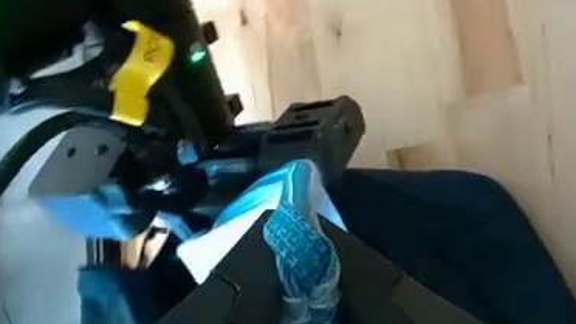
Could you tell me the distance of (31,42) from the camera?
17.3 cm

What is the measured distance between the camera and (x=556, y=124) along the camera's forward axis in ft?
0.883

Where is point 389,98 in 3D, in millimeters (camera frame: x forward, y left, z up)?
(332, -65, 41)

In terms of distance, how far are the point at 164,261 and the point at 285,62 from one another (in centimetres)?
17.5

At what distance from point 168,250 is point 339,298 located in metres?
0.273

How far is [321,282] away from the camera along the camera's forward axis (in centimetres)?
7.6

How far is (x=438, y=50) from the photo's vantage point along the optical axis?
312 millimetres

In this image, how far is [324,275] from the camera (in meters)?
0.077

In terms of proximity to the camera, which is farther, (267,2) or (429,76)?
(267,2)

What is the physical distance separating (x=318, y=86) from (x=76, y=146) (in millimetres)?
200

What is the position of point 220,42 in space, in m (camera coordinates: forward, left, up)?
(0.443, 0.061, 0.107)

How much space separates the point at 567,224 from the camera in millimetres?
263

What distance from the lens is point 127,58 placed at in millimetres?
196

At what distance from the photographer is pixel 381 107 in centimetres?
33.4

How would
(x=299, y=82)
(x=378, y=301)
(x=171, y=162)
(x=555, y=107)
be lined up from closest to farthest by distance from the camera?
(x=378, y=301) < (x=171, y=162) < (x=555, y=107) < (x=299, y=82)

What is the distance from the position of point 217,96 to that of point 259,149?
3.4 centimetres

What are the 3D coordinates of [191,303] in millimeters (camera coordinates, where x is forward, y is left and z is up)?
(65, 13, -18)

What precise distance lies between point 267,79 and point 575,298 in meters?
0.252

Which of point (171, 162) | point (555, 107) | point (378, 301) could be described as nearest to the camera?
point (378, 301)

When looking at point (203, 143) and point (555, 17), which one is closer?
point (203, 143)

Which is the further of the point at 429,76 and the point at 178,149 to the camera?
the point at 429,76

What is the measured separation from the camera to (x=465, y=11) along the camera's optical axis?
11.93 inches

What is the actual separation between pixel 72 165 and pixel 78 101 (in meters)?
0.036
